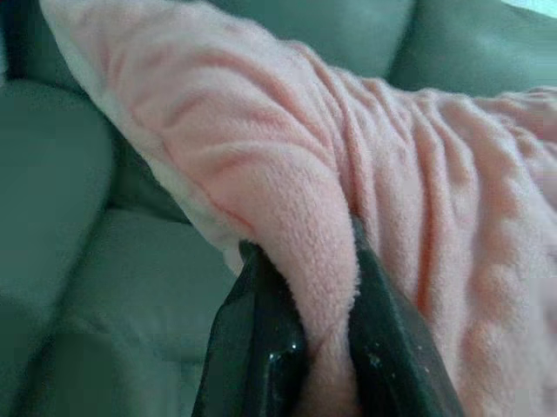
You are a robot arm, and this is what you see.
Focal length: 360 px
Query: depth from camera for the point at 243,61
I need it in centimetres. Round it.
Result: ~9 centimetres.
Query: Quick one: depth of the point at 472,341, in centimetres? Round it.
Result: ~8 centimetres.
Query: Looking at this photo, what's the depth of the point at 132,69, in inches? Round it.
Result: ~5 inches.
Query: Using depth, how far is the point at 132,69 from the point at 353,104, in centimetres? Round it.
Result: ~8 centimetres.
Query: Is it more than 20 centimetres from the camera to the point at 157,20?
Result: No.
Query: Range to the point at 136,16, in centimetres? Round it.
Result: ~13 centimetres.
